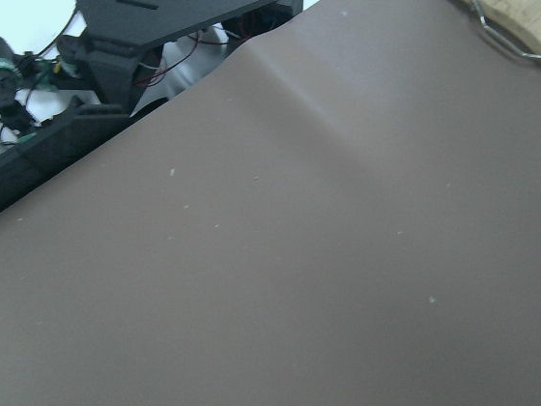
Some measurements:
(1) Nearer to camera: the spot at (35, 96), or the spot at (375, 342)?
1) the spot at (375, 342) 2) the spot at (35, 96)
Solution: 1
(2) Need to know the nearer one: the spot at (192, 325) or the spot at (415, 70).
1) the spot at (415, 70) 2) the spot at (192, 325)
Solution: 2
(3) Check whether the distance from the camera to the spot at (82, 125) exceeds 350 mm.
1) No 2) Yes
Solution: 2
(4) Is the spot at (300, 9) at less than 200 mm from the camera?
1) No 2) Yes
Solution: 1
